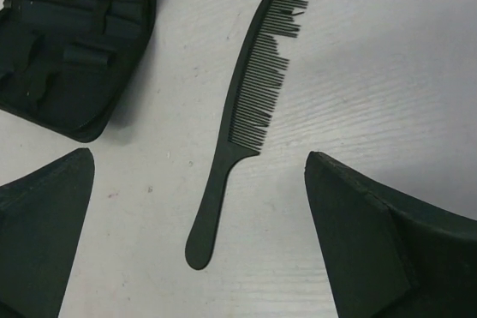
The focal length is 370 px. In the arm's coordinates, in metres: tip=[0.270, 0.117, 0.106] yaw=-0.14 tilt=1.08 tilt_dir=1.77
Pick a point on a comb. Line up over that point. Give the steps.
Comb: pixel (258, 78)
Where the gripper would land: (288, 155)
Offset right in the image: about -0.019 m
Offset up in the image: about 0.052 m
Image right, in the arm's axes = (cos(yaw), sin(yaw)) = (cos(-0.14), sin(-0.14)) = (0.990, -0.140)
Image up, in the arm's axes = (-sin(yaw), cos(yaw)) = (0.140, 0.990)
Move = offset right * image right + offset up * image up = -0.019 * (0.990, -0.140) + 0.052 * (0.140, 0.990) = (-0.012, 0.054) m
Goal = tip + move = (0.270, 0.117) + (-0.012, 0.054) = (0.258, 0.171) m
Length of the move = sqrt((-0.012)^2 + 0.054^2) = 0.055 m
Lined up to begin with (within 0.02 m)? 0.055 >= 0.02, so no
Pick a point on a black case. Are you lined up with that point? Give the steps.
Black case: pixel (56, 52)
Where the gripper would land: (288, 155)
Offset right in the image: about -0.213 m
Offset up in the image: about 0.094 m
Image right, in the arm's axes = (cos(yaw), sin(yaw)) = (cos(-0.14), sin(-0.14)) = (0.990, -0.140)
Image up, in the arm's axes = (-sin(yaw), cos(yaw)) = (0.140, 0.990)
Move = offset right * image right + offset up * image up = -0.213 * (0.990, -0.140) + 0.094 * (0.140, 0.990) = (-0.198, 0.123) m
Goal = tip + move = (0.270, 0.117) + (-0.198, 0.123) = (0.072, 0.240) m
Length of the move = sqrt((-0.198)^2 + 0.123^2) = 0.233 m
Lined up (within 0.02 m)? 0.233 >= 0.02, so no
